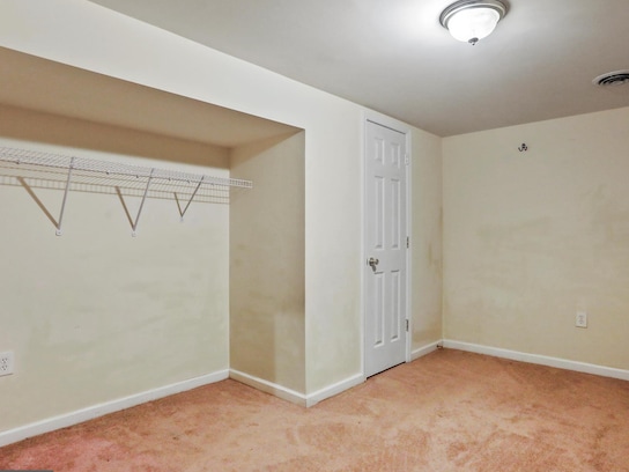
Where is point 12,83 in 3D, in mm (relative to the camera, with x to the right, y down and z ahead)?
(-1431, -724, 1992)

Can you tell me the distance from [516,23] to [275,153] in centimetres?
173

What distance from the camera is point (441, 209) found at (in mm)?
4263

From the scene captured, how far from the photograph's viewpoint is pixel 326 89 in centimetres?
288

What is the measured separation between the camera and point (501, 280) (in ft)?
12.7

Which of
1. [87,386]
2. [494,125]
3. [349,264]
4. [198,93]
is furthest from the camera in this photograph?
[494,125]

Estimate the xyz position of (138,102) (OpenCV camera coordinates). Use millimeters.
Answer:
(-952, -727, 2248)

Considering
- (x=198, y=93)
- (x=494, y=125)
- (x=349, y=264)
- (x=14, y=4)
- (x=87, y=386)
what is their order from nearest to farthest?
(x=14, y=4)
(x=198, y=93)
(x=87, y=386)
(x=349, y=264)
(x=494, y=125)

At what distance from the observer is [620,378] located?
3218 mm

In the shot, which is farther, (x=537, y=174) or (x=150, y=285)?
(x=537, y=174)

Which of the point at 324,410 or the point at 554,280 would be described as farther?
the point at 554,280

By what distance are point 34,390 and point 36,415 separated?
146 millimetres

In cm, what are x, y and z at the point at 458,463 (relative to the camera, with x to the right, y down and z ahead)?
(73, 114, 208)

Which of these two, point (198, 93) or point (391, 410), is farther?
point (391, 410)

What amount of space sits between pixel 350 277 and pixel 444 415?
114 centimetres

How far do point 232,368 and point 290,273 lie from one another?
41.6 inches

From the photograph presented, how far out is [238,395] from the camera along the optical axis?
303 centimetres

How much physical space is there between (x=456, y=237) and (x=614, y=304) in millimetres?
1459

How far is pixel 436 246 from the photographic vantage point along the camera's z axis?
4.18 metres

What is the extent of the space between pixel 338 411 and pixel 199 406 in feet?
3.06

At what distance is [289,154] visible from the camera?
292 centimetres

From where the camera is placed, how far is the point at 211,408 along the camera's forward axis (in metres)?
2.79

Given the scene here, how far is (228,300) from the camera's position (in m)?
3.43
